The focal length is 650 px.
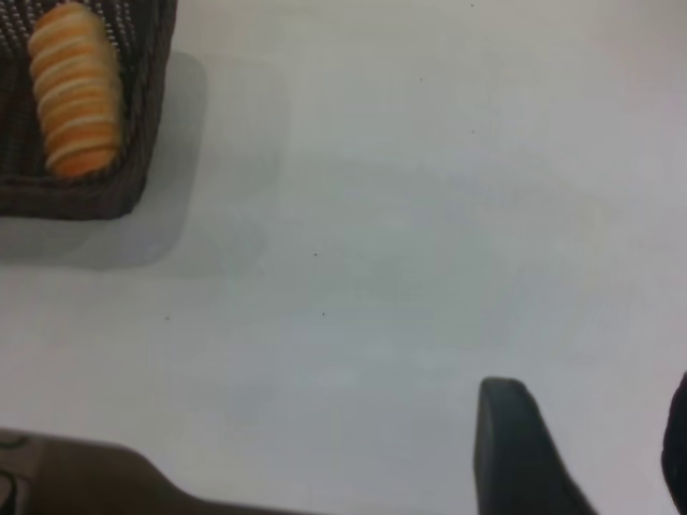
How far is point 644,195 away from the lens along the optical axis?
0.49m

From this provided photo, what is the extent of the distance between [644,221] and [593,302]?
7.9cm

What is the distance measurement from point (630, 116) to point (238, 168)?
1.016 feet

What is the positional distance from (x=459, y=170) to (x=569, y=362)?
16.2cm

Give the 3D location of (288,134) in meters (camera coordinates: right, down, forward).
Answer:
(-0.039, -0.101, 0.511)

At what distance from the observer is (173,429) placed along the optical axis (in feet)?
1.35

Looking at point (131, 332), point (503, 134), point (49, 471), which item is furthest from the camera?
point (503, 134)

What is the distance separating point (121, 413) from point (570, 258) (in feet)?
1.05

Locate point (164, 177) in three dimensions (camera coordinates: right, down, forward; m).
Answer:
(-0.130, -0.064, 0.494)

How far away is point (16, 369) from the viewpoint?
0.43 m

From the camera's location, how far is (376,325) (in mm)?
443

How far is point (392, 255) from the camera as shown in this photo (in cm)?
46.6

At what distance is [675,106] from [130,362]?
45.6cm

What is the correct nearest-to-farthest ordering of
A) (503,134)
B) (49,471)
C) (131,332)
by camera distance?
(49,471) < (131,332) < (503,134)

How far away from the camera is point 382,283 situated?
456mm

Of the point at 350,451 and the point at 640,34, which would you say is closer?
the point at 350,451

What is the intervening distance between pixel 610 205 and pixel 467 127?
0.399 ft

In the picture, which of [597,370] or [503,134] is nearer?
[597,370]

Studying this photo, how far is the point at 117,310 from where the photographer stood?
1.467ft

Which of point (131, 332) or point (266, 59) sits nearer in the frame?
point (131, 332)

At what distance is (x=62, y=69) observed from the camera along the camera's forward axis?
44.4 centimetres

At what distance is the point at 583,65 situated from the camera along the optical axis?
541mm

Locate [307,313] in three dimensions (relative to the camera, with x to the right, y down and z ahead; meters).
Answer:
(-0.021, 0.035, 0.446)
